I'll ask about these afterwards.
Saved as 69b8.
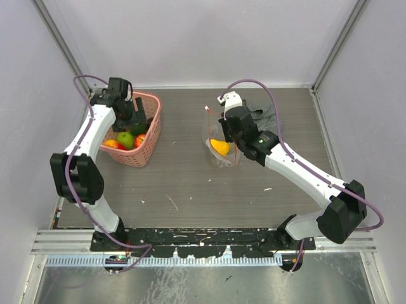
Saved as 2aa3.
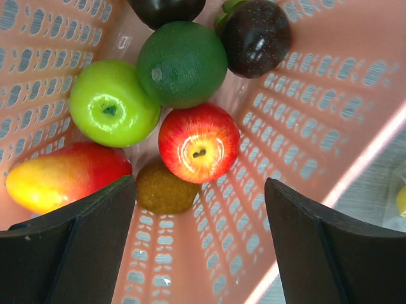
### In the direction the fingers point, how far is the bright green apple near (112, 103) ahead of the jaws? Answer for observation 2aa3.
0.073 metres

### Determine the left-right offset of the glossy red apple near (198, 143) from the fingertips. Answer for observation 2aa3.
left by 0.002 metres

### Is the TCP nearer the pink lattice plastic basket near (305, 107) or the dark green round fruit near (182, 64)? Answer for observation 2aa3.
the dark green round fruit

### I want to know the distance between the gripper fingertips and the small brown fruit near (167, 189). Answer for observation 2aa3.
0.118 metres

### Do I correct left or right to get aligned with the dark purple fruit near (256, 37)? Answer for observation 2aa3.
right

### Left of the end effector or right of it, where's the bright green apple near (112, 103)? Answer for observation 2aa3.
left

